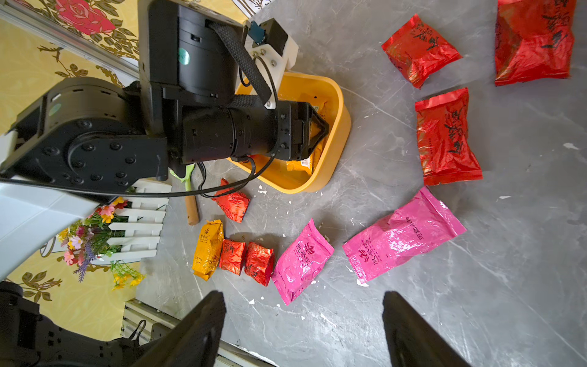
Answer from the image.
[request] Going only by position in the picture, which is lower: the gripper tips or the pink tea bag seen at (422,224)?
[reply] the gripper tips
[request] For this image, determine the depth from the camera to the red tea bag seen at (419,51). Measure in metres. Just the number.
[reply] 0.260
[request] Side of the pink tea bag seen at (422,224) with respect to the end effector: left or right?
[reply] right
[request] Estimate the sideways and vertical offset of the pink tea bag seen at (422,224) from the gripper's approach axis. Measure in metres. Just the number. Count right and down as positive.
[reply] (0.129, 0.046)
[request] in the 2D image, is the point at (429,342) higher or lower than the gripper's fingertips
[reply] lower
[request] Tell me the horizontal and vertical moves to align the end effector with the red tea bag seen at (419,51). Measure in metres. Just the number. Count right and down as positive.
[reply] (0.147, -0.112)
